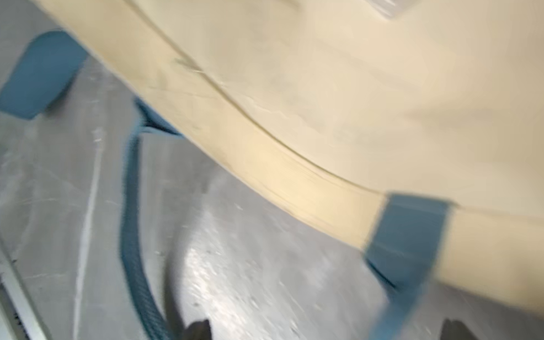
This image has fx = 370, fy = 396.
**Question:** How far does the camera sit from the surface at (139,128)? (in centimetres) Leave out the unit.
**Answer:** 28.5

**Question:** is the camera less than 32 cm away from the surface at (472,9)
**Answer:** yes

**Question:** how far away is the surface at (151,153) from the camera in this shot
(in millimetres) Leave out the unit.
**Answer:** 290

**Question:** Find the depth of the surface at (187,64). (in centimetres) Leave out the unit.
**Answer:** 20.6

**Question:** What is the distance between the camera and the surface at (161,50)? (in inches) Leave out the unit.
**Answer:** 7.9

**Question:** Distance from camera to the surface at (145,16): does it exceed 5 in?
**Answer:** yes

